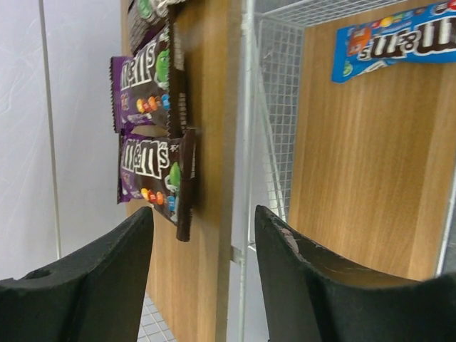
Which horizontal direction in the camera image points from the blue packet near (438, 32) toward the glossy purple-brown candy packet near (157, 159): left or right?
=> left
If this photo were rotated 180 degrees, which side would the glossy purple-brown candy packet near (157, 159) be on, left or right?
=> right
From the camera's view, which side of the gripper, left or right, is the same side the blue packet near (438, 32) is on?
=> right
